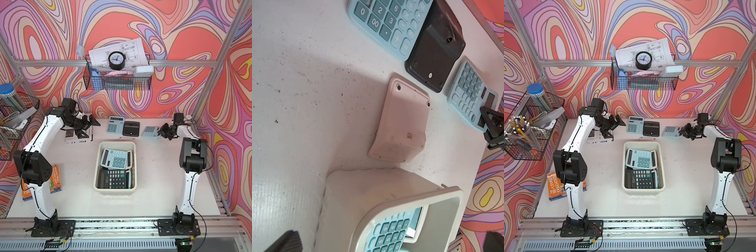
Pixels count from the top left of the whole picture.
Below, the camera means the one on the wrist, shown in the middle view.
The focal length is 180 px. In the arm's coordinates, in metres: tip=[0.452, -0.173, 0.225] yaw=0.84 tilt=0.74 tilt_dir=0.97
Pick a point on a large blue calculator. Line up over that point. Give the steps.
Large blue calculator: pixel (391, 18)
Going straight down, the gripper lands at: (298, 137)
Gap right in the picture ≈ 0.149 m
Gap up in the picture ≈ 0.147 m
Picture right, in the arm's axes = (cos(yaw), sin(yaw)) = (cos(0.84), sin(0.84)) = (0.667, 0.745)
Picture up, in the arm's axes = (-sin(yaw), cos(yaw)) = (-0.745, 0.667)
Move = gap right × picture right + gap up × picture up = 0.149 × (0.667, 0.745) + 0.147 × (-0.745, 0.667) = (-0.010, 0.209) m
Goal = tip + move = (0.452, -0.173) + (-0.010, 0.209) = (0.442, 0.036) m
Length of the move = √((-0.010)² + 0.209²) = 0.209 m
Lined up to begin with (within 0.02 m)? 0.209 ≥ 0.02, so no
